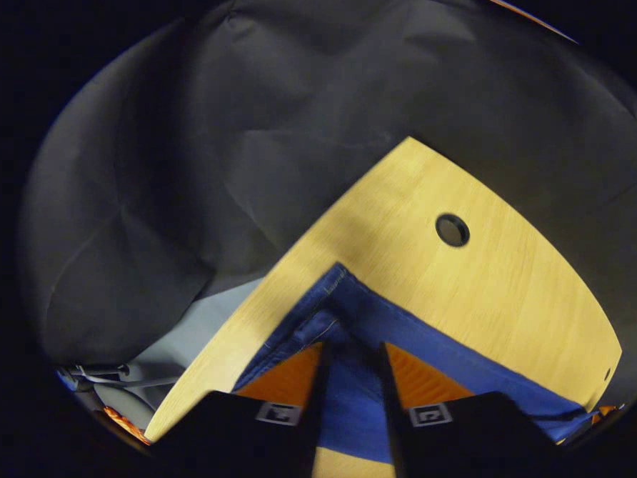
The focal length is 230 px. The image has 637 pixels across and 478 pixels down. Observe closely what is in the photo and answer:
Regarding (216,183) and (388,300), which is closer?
(388,300)

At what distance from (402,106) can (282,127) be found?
0.761 feet

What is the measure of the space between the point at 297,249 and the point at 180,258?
53.3 cm

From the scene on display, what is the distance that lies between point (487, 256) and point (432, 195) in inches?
5.53

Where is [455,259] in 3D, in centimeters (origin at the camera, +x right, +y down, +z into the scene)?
(19.0, 3.0, 27.5)

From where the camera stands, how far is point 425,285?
0.257 meters

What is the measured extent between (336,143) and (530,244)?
433 mm

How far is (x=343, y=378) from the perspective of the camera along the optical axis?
19.9cm

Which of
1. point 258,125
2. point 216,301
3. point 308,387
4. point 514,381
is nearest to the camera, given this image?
point 308,387

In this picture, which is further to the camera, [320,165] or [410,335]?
[320,165]

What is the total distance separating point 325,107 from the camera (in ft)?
1.112

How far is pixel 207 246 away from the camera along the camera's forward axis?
2.255 ft

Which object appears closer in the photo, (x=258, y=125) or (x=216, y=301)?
(x=258, y=125)

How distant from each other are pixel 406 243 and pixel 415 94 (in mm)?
249

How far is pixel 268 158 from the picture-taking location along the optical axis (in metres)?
0.474

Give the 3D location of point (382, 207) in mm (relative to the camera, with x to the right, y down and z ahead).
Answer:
(85, -49, 297)

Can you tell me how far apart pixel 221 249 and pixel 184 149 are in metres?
0.436

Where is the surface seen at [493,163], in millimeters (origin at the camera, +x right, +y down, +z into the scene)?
(266, -142, 263)

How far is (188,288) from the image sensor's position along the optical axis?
2.527 feet

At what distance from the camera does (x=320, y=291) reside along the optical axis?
0.243 m

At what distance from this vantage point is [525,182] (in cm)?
23.8

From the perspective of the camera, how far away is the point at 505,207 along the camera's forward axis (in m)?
0.305

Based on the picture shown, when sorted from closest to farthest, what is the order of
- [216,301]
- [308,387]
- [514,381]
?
[308,387] < [514,381] < [216,301]
